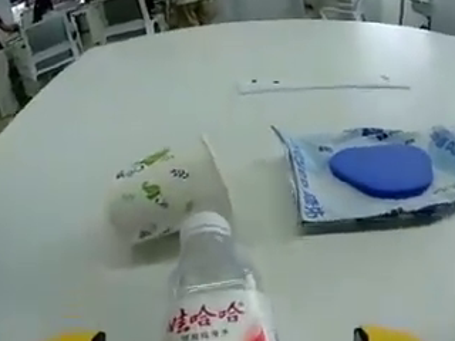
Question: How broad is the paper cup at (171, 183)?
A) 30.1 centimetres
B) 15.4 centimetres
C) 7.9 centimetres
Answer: C)

